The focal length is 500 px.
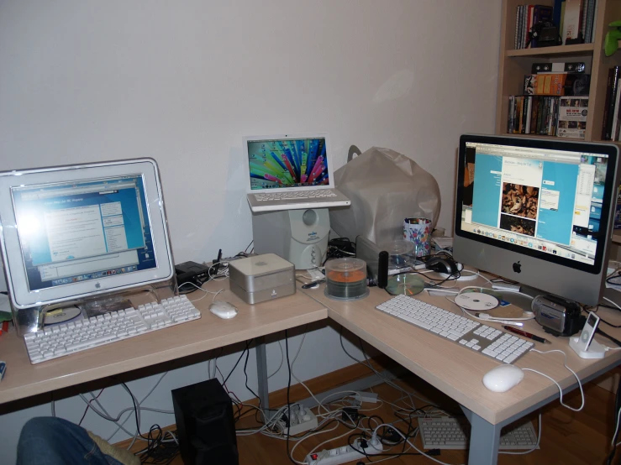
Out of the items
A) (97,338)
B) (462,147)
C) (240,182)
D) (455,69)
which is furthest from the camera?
(455,69)

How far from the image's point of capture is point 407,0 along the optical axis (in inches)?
85.4

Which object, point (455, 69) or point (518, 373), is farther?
point (455, 69)

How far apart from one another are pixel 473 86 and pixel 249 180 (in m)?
1.33

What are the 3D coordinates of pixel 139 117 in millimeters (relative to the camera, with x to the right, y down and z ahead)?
(-600, -404, 1741)

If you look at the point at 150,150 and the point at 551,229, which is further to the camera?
the point at 150,150

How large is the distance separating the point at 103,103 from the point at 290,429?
4.70 ft

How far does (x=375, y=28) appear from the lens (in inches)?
83.4

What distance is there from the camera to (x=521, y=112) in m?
2.51

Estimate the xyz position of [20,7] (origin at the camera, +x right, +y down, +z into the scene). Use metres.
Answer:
(-0.88, -0.68, 1.52)

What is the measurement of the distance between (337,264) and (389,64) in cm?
107

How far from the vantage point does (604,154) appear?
1.21 metres

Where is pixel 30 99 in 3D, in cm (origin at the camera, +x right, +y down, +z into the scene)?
(-89, -42, 158)

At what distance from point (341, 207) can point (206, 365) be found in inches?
33.9

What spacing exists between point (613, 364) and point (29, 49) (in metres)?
1.86

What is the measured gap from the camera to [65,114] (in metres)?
1.64

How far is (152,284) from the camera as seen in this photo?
1.58m

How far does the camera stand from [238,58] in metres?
1.86

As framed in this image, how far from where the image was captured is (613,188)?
120 cm

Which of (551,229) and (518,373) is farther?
(551,229)

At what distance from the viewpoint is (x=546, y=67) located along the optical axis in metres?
2.42

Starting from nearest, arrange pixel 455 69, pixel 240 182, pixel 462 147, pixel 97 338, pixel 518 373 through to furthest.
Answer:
pixel 518 373, pixel 97 338, pixel 462 147, pixel 240 182, pixel 455 69

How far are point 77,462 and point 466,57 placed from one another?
230 centimetres
